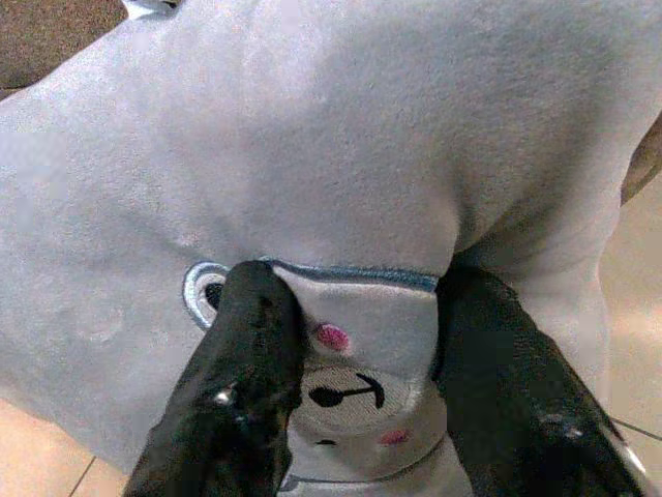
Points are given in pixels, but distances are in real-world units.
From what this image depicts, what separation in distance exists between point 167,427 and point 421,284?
4.6 cm

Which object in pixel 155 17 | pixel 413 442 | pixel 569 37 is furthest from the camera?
pixel 413 442

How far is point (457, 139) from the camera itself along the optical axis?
61mm

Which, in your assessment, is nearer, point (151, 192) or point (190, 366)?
point (190, 366)

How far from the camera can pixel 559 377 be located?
0.202 feet

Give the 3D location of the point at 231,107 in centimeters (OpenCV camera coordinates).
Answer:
(-1.7, -2.3, 7.0)

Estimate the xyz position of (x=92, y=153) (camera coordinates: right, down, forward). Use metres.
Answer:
(-0.055, -0.021, 0.096)

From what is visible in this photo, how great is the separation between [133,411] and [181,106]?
0.10 m

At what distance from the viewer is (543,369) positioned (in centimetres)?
6.3

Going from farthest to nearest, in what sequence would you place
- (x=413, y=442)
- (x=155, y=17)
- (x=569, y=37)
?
(x=413, y=442) > (x=155, y=17) > (x=569, y=37)

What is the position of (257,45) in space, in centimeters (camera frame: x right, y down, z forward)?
(-1.2, -3.1, 6.5)

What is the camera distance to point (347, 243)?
0.238ft

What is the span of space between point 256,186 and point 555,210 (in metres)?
0.05

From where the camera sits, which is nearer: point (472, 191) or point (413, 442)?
point (472, 191)

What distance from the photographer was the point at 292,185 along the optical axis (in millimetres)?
69

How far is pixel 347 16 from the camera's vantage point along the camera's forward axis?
0.189 ft

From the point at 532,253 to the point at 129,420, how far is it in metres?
0.13

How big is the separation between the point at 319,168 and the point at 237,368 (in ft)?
0.11

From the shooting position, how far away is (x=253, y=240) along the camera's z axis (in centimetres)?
8.3

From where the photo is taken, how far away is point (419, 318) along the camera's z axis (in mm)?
79

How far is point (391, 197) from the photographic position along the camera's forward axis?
66mm

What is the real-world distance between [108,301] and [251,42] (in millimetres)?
82

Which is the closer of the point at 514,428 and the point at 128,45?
the point at 514,428
